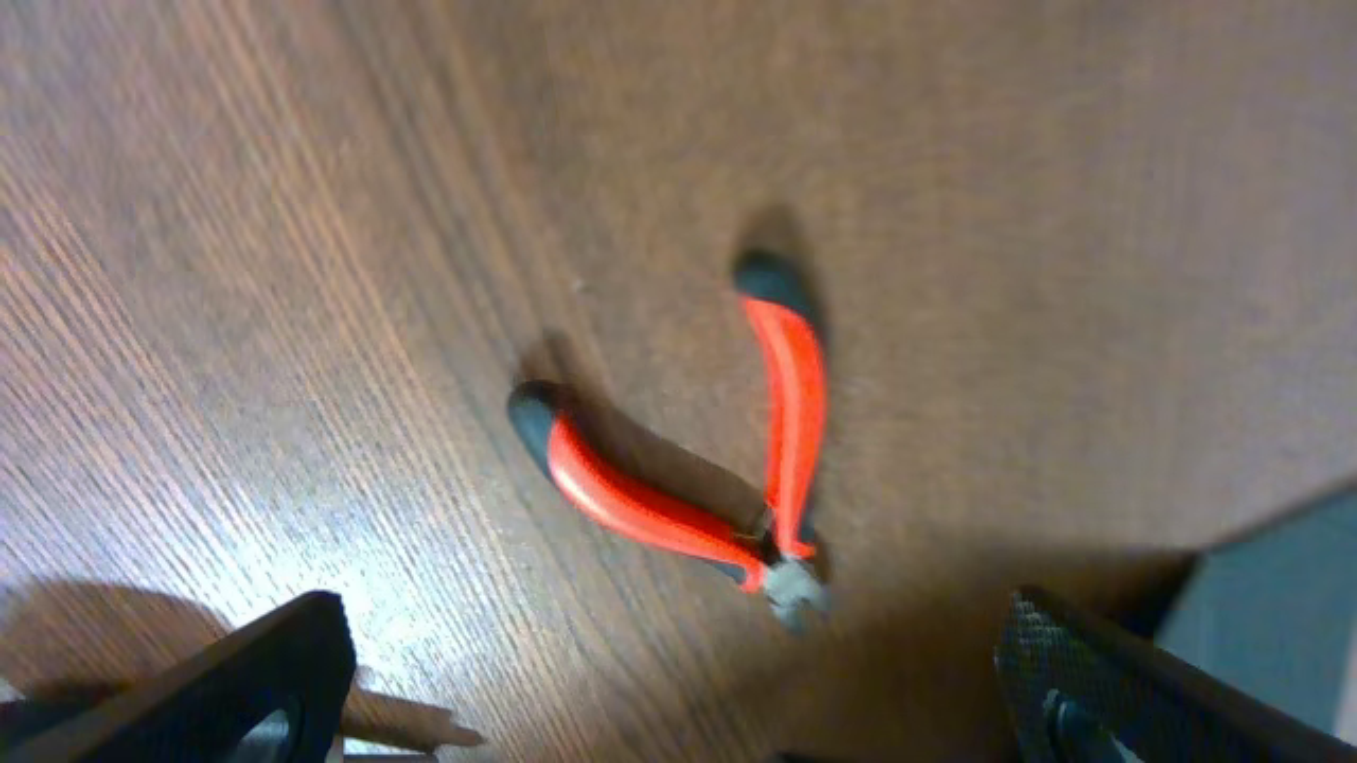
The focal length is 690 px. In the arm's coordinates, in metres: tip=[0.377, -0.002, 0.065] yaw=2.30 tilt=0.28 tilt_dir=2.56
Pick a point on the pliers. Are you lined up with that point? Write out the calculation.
Pliers: pixel (620, 501)
Spot straight below the gripper: (592, 408)
Gap right in the picture ≈ 0.004 m
Gap up in the picture ≈ -0.020 m
Picture right, in the arm's axes = (cos(yaw), sin(yaw)) = (cos(2.30), sin(2.30)) = (-0.666, 0.746)
Picture up, in the arm's axes = (-sin(yaw), cos(yaw)) = (-0.746, -0.666)
Move = gap right * picture right + gap up * picture up = 0.004 * (-0.666, 0.746) + (-0.020) * (-0.746, -0.666) = (0.012, 0.016) m
Target = tip + move = (0.377, -0.002) + (0.012, 0.016) = (0.389, 0.014) m
Distance to move = sqrt(0.012^2 + 0.016^2) = 0.02000 m
Lined up (within 0.02 m)? 0.02000 >= 0.02, so no
